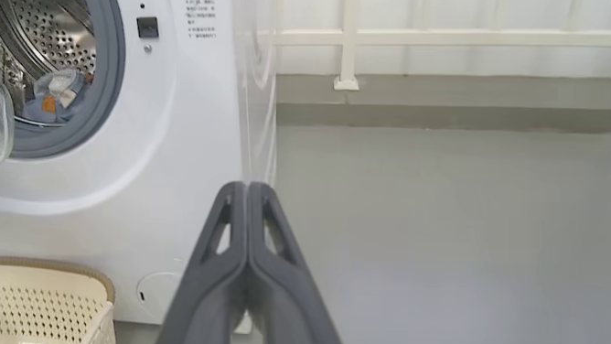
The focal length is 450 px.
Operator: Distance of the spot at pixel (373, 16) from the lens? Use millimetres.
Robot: From the lens, the spot at pixel (373, 16) is about 1222 mm away.
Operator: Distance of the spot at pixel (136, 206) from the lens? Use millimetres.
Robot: From the lens, the spot at pixel (136, 206) is about 533 mm away.
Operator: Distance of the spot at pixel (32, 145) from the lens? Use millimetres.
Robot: From the lens, the spot at pixel (32, 145) is about 518 mm away.
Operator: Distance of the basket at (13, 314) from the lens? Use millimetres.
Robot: From the lens, the basket at (13, 314) is about 612 mm away.
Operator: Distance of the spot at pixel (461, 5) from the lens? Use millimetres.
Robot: From the lens, the spot at pixel (461, 5) is about 1232 mm away.
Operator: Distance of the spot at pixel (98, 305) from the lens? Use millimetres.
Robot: From the lens, the spot at pixel (98, 305) is about 586 mm away.
